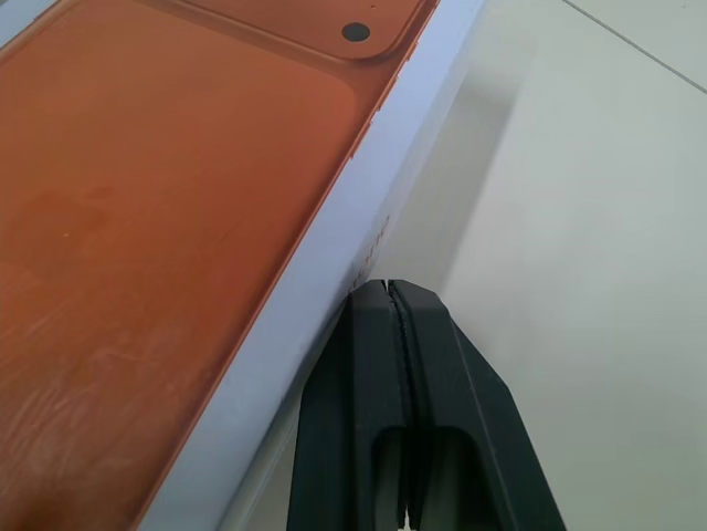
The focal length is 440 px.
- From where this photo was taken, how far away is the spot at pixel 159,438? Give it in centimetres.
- 6.5 centimetres.
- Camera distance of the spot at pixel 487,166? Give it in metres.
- Somewhere near 0.148 metres.
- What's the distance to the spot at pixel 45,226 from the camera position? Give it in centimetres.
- Depth: 7.9 centimetres.
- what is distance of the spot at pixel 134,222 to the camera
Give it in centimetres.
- Approximately 8.0 centimetres.
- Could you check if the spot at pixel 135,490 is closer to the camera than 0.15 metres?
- yep
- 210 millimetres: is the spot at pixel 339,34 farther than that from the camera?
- nope
